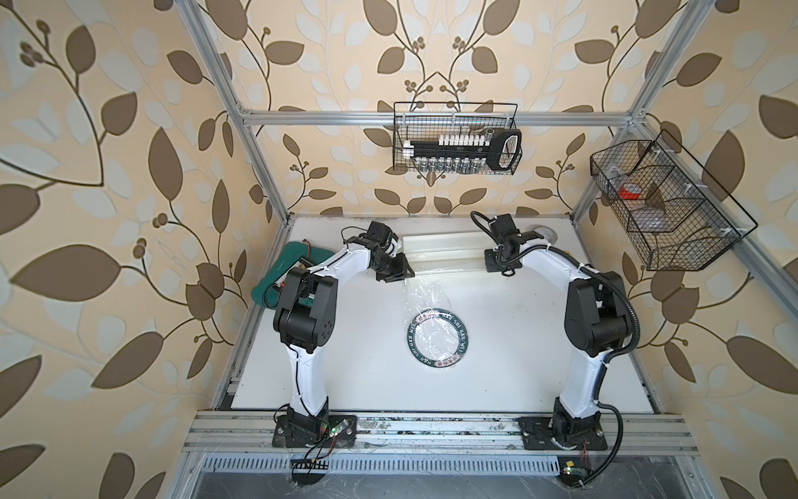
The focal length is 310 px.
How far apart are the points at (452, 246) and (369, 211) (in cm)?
41.2
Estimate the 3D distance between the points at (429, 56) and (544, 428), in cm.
99.7
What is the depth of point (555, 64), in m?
0.832
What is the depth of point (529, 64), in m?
0.834
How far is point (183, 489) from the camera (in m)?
0.688
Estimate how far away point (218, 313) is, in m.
0.876
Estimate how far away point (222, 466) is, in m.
0.715
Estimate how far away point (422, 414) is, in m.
0.789
